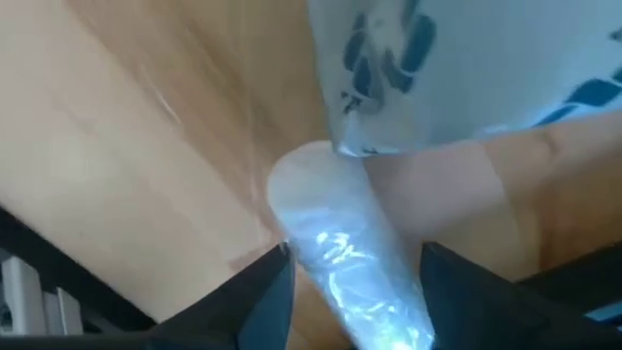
distance, fingertips to the small white plastic-wrapped roll	1 cm.
